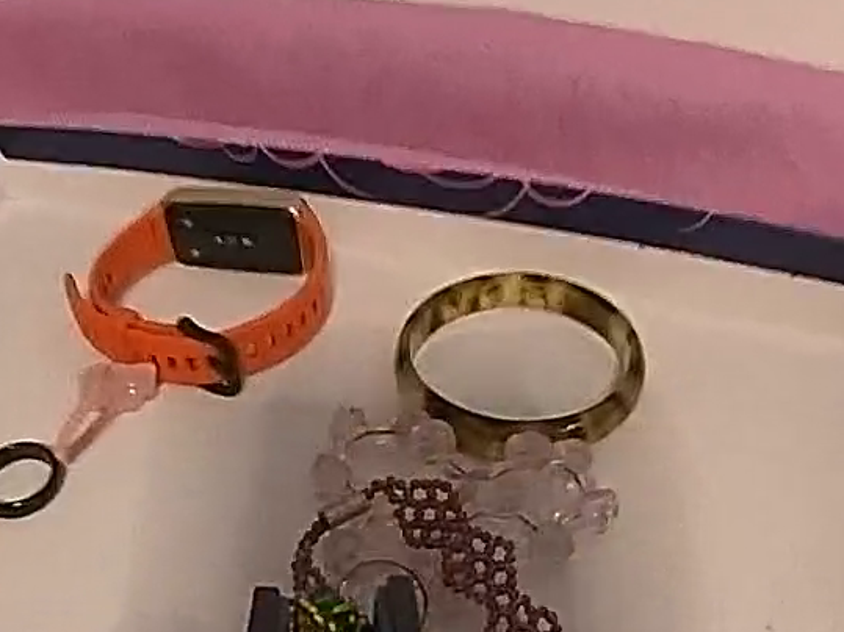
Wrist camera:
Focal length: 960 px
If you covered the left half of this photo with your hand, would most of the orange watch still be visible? no
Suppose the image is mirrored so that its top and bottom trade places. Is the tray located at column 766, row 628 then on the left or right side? right
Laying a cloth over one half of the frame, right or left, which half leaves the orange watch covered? left
